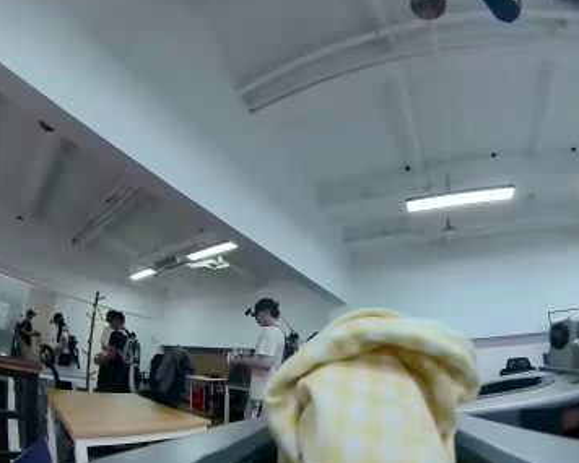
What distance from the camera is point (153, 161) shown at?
1444 millimetres

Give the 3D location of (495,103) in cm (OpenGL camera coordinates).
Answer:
(175.7, 133.7, -174.3)

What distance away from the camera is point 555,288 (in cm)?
209.4

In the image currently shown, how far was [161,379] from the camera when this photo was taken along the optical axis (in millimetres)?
1624

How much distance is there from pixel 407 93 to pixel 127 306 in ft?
20.701

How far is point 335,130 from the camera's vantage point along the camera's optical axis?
8.161 feet

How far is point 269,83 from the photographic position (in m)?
2.167

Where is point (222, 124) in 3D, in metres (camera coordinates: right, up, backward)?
(-0.542, 0.845, -1.993)

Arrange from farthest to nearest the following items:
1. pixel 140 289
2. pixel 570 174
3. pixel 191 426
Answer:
pixel 140 289 → pixel 570 174 → pixel 191 426

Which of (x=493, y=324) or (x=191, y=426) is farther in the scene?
(x=493, y=324)

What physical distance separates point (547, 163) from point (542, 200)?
2.301 ft

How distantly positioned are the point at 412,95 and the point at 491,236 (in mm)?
2479

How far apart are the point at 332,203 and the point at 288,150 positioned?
2.773ft

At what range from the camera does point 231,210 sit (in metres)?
1.911

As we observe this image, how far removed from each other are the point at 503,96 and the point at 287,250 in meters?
2.513

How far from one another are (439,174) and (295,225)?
175.7 centimetres

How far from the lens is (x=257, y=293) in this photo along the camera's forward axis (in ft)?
15.054

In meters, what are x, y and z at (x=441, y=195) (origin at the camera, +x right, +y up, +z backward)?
(1.440, 0.419, -2.135)

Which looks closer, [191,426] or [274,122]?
[191,426]

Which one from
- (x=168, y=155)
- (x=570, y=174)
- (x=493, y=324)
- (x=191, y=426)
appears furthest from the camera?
(x=493, y=324)

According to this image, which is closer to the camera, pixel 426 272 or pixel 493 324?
pixel 493 324

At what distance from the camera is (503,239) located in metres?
2.801

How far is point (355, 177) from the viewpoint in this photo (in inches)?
117.25
